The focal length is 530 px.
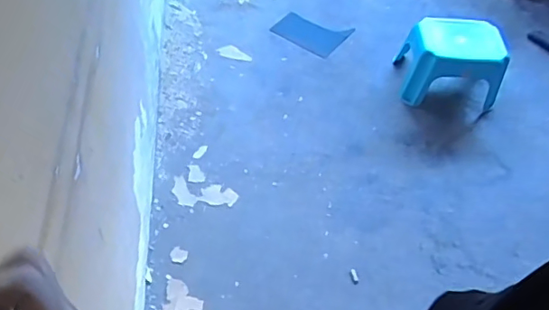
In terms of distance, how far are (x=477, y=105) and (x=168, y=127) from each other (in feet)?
3.042

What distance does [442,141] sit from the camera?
61.63 inches

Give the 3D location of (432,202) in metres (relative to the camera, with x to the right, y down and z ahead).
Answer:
(0.420, 0.129, 1.440)

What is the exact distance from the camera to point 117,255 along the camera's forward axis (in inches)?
35.38

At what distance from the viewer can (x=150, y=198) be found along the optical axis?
1.384 metres

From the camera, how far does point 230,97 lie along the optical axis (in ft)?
5.356

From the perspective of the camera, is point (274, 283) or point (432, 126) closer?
point (274, 283)

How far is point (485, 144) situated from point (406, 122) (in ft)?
0.763

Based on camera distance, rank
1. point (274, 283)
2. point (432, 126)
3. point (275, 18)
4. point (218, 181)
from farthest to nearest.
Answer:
1. point (275, 18)
2. point (432, 126)
3. point (218, 181)
4. point (274, 283)

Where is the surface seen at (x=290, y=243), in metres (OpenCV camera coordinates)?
(0.039, 0.221, 1.317)

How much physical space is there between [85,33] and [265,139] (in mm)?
933

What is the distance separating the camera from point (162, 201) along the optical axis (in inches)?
54.25

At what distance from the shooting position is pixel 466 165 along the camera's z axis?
1.530 metres

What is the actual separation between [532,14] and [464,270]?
3.497 feet

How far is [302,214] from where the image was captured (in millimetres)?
1385

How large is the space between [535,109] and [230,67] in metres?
0.954

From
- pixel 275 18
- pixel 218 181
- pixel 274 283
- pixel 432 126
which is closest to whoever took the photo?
pixel 274 283

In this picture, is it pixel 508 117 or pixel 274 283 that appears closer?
pixel 274 283

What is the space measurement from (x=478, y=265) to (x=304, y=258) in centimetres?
43.1

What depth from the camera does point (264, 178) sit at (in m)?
1.456

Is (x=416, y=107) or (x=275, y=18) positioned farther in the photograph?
(x=275, y=18)

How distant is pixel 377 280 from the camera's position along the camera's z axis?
127.8 cm

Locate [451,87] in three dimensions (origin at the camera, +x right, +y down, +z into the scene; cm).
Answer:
(52.6, -20.1, 162.2)
